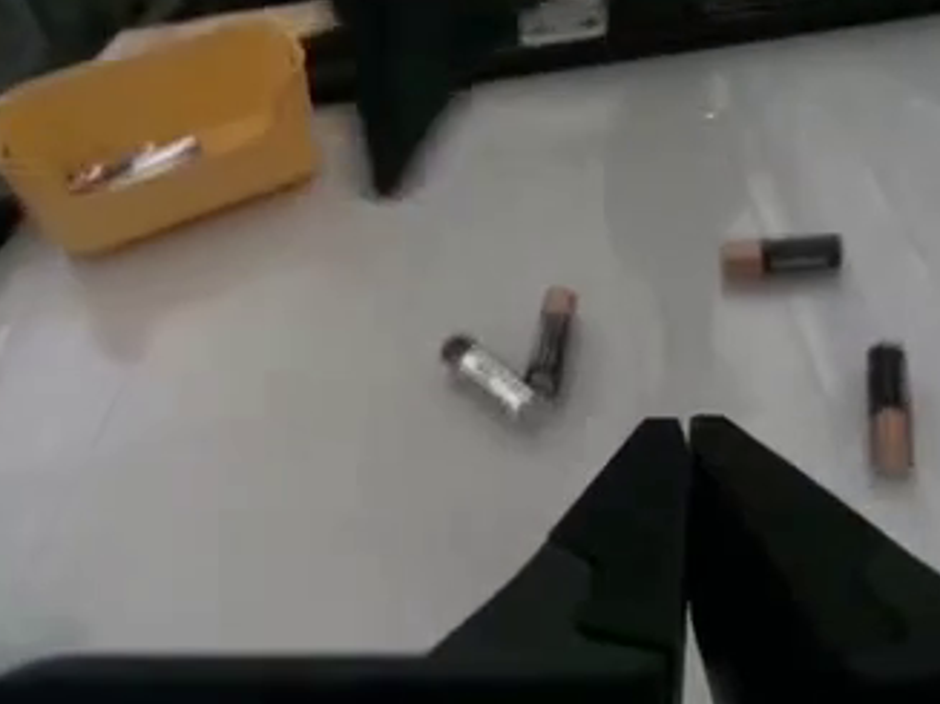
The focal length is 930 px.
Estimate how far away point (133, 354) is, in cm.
39.7
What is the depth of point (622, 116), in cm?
50.3
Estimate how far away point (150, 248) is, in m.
0.460
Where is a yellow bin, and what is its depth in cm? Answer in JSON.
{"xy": [159, 136], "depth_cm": 52.4}
